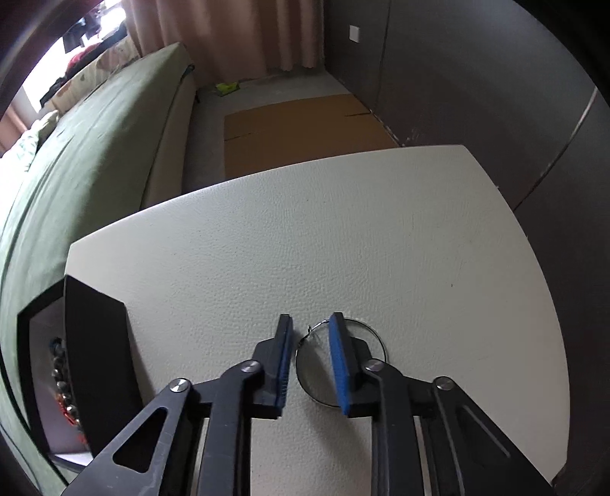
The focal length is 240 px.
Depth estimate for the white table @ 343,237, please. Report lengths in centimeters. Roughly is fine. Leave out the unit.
15

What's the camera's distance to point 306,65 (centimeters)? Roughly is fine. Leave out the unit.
105

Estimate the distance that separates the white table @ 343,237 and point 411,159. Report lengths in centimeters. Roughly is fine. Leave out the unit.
10

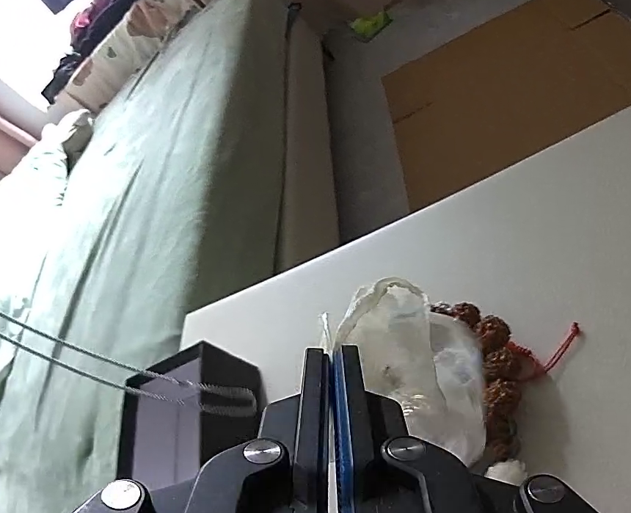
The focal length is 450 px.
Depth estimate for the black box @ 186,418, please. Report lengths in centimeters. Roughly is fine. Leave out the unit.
30

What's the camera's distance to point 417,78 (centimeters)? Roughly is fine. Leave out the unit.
117

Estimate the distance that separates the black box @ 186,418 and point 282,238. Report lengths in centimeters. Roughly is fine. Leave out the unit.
43

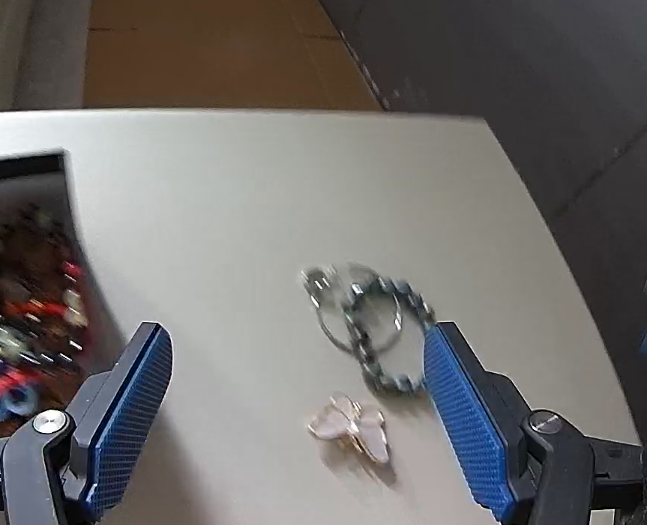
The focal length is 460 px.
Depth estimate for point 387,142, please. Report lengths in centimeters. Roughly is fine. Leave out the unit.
32

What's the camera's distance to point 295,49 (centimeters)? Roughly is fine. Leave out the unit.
106

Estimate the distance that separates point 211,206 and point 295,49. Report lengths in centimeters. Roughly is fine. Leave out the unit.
96

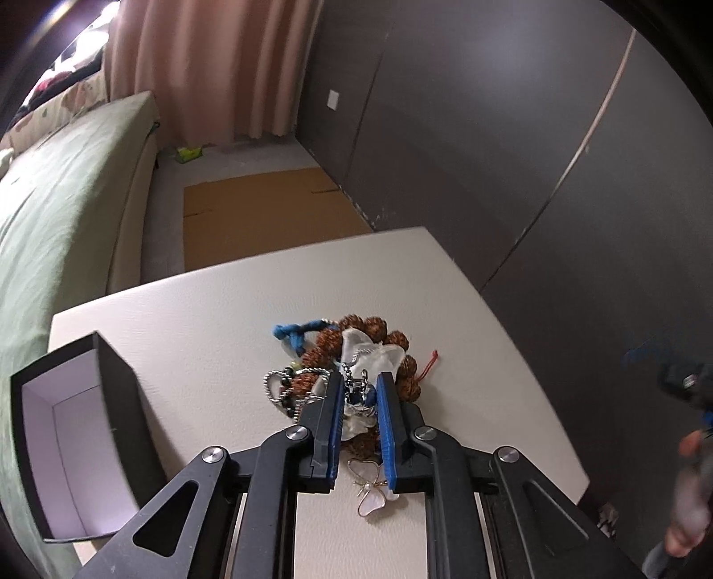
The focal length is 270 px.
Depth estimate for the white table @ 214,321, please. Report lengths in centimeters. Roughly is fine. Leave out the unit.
19

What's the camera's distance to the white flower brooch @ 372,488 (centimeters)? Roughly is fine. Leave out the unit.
15

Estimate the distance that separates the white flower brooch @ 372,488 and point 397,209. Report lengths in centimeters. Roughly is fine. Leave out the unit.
84

